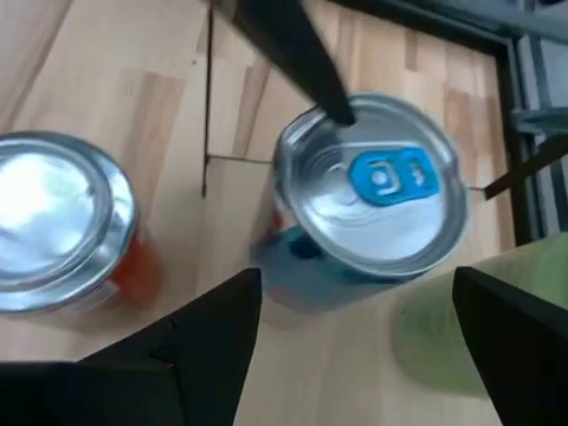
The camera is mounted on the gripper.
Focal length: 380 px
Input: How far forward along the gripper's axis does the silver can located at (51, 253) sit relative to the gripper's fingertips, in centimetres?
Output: Roughly 1.4 cm.
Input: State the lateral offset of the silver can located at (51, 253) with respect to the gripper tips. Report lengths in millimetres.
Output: Probably 100 mm left.
